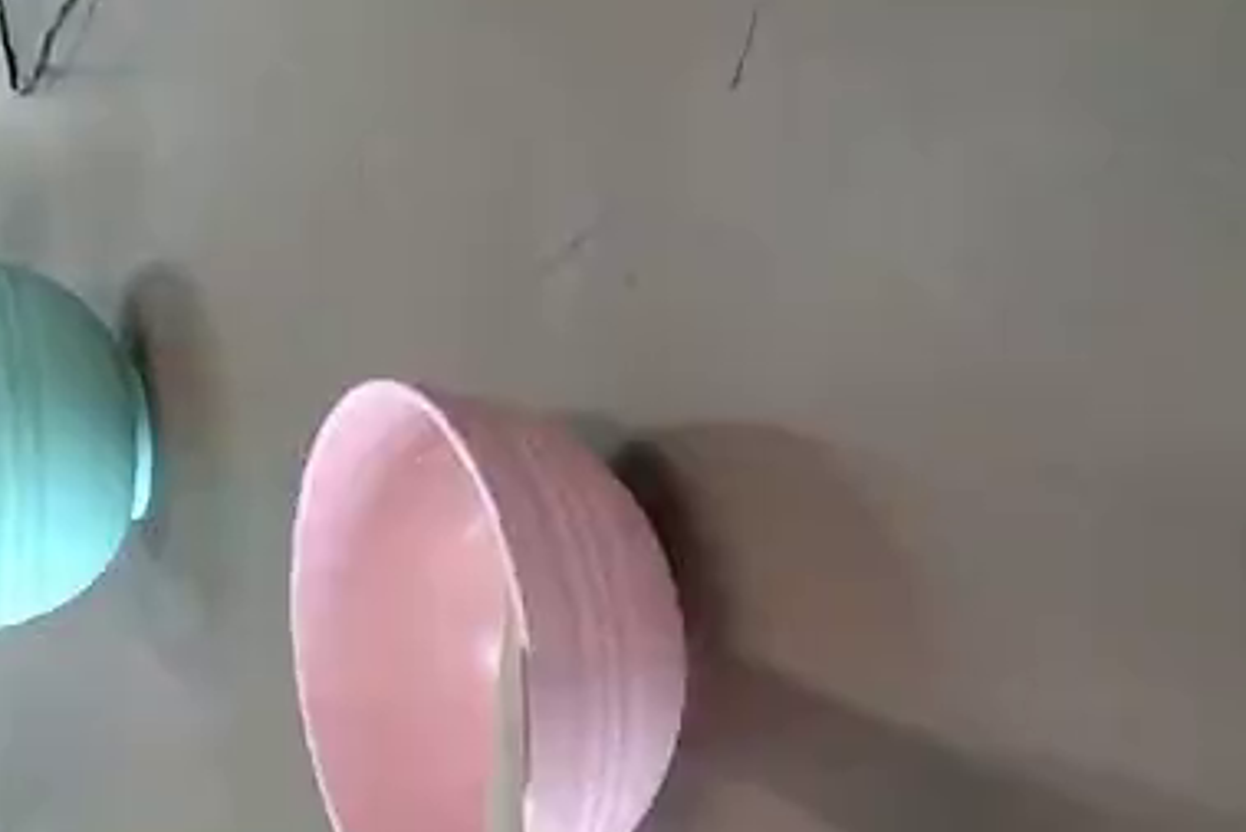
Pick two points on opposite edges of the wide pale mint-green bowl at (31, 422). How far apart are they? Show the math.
Actual size ≈ 16.4 cm
Opposite edges: (19, 268), (40, 613)
Size in the image = sqrt((40 - 19)^2 + (613 - 268)^2) = 346 px
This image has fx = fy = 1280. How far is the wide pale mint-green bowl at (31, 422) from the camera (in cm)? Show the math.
Distance = focal length * actual size / size in the image = 1280 * 16.4 / 346 = 60.7 cm
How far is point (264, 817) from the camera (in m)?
0.539
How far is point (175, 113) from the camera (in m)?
0.575
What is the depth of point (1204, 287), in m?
0.173
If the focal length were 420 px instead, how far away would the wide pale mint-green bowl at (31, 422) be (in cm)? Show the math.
Distance = focal length * actual size / size in the image = 420 * 16.4 / 346 = 19.9 cm
